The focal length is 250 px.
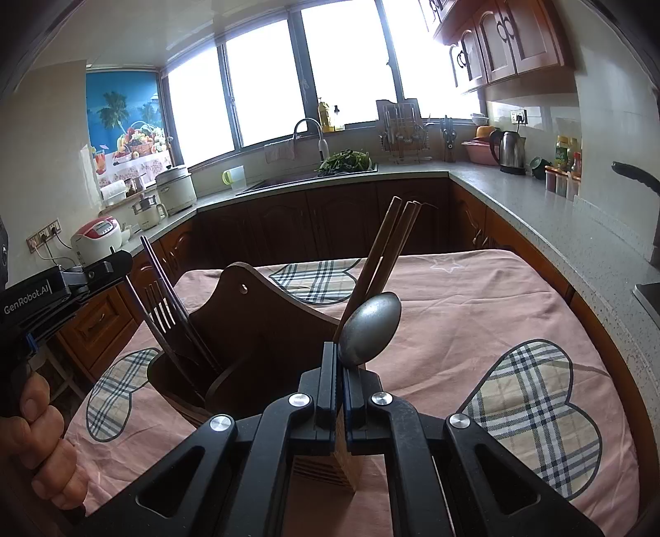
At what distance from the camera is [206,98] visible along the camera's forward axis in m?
1.58

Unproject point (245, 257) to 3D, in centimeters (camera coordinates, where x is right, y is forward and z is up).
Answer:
(-54.7, 147.9, 15.5)

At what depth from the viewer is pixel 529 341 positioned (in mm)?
251

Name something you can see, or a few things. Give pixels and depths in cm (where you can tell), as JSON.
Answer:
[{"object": "sink", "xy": [281, 182]}, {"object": "table", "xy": [474, 298], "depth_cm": 35.2}, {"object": "metal spoon", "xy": [371, 329], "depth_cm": 9.6}, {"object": "pan handle", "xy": [635, 176]}, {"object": "rice cooker", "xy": [97, 240]}, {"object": "fork", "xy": [161, 318]}]

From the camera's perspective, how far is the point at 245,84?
59.62 inches

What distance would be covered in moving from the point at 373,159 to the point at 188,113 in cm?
178.1

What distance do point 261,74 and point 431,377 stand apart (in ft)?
7.42

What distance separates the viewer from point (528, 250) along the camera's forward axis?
0.45 meters

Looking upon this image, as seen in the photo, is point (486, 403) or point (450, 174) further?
point (450, 174)

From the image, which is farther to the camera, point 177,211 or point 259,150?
point 259,150

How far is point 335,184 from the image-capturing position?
1.18 metres

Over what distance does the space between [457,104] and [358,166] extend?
1020 millimetres

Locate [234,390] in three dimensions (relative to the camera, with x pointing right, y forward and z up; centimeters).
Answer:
(-6.1, 13.4, -6.4)

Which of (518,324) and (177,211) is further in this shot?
(177,211)

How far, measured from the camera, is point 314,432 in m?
0.07

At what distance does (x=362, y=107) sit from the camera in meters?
1.53

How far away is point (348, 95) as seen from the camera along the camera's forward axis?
150.2 cm

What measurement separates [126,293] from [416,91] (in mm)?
2183
